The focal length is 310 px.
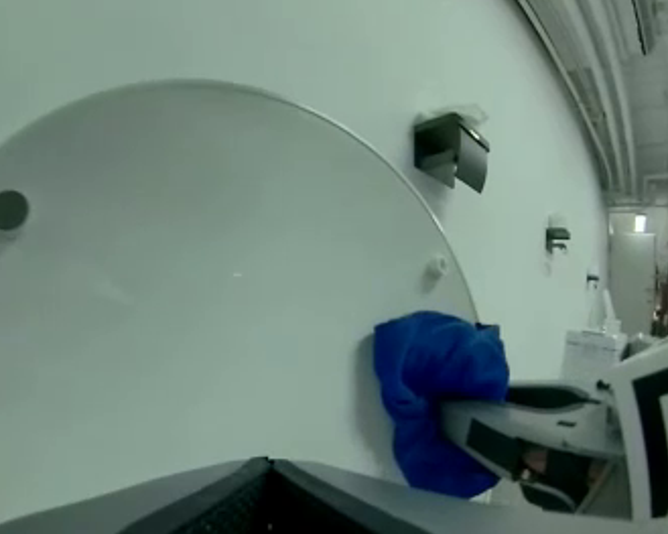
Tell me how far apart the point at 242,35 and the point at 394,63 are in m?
0.386

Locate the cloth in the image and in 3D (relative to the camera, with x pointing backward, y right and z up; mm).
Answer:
(437, 396), at (-186, 69, -81)

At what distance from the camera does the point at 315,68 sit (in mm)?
522

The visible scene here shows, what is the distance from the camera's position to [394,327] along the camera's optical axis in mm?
200

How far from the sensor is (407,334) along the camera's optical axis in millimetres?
196

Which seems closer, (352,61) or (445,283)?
(445,283)

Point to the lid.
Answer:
(145, 317)

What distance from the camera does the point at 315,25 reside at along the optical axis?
1.731ft

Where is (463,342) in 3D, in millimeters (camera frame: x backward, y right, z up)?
(-187, 82, -45)

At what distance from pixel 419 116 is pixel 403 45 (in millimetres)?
192

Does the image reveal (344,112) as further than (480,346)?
Yes

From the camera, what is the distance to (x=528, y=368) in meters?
1.336

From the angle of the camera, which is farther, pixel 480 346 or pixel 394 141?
pixel 394 141

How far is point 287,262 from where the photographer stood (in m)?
0.176

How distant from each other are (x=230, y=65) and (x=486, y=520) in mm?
547

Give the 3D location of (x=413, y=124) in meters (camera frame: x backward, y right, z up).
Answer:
(-0.702, 0.188, 0.328)

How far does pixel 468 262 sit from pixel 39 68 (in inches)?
38.35

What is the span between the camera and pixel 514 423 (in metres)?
0.138

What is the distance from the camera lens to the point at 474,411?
15.9 centimetres
